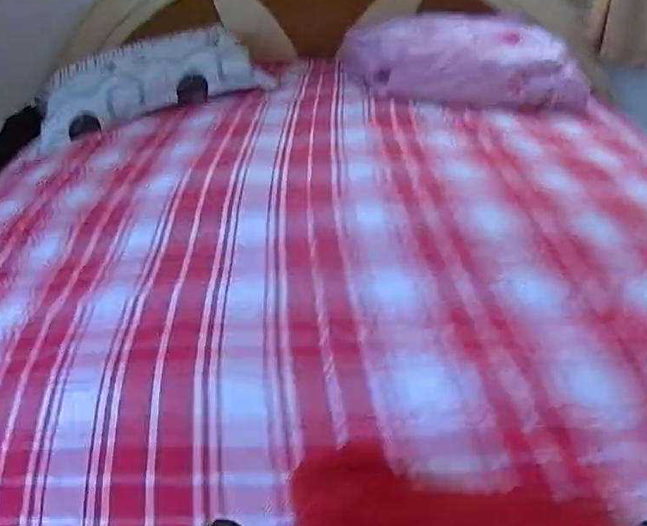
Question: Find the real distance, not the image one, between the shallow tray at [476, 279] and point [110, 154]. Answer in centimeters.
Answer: no shallow tray in view

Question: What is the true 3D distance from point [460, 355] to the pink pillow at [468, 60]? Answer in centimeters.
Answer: 83 centimetres

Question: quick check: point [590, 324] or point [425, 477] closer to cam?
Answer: point [425, 477]

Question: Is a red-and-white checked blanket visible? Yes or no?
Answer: yes

